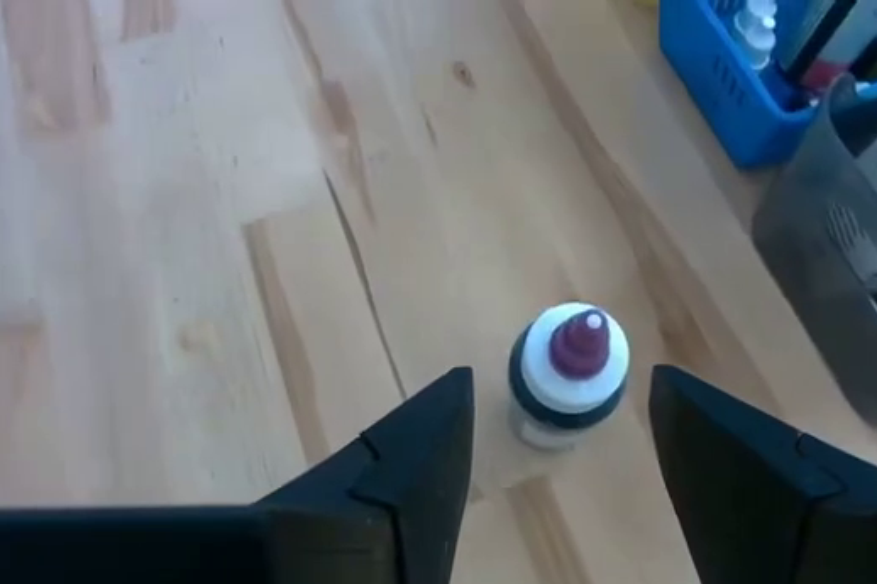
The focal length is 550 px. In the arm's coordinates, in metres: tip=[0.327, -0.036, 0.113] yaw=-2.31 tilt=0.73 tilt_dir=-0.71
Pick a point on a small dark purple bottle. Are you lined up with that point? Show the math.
Small dark purple bottle: pixel (566, 376)
Going straight down, the gripper lands at: (563, 426)
Offset right in the picture ≈ 0.000 m
Offset up in the picture ≈ 0.010 m
Picture right, in the arm's axes = (cos(yaw), sin(yaw)) = (cos(-2.31), sin(-2.31)) = (-0.674, -0.739)
Picture up, in the arm's axes = (-sin(yaw), cos(yaw)) = (0.739, -0.674)
Move = offset right × picture right + offset up × picture up = 0.000 × (-0.674, -0.739) + 0.010 × (0.739, -0.674) = (0.007, -0.007) m
New position = tip + move = (0.327, -0.036) + (0.007, -0.007) = (0.334, -0.043) m
Distance to move = √(0.007² + (-0.007)²) = 0.010 m
Lined up (within 0.02 m)? 0.010 < 0.02, so yes
